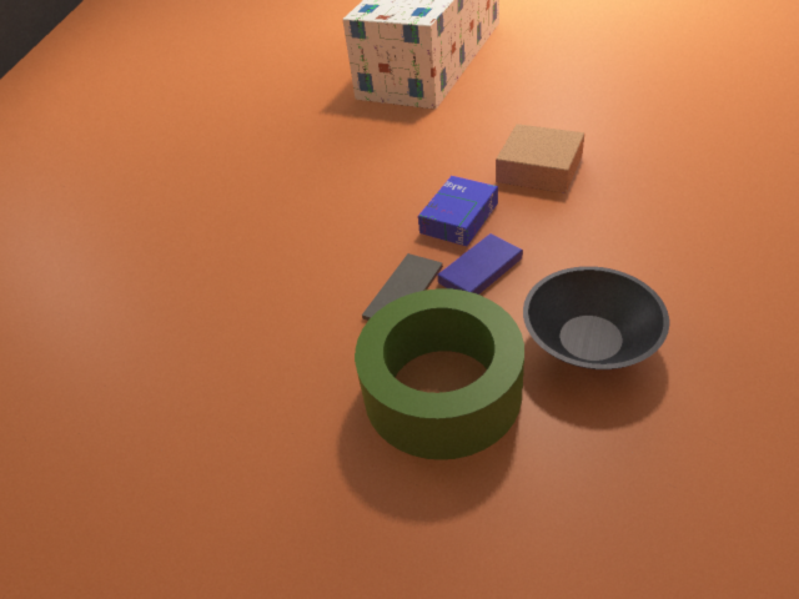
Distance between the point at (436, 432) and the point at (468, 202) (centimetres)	25.5 centimetres
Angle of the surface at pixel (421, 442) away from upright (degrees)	0 degrees
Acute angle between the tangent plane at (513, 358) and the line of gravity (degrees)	90 degrees
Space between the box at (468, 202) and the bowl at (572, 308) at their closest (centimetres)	9.7 centimetres
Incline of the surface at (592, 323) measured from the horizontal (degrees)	0 degrees
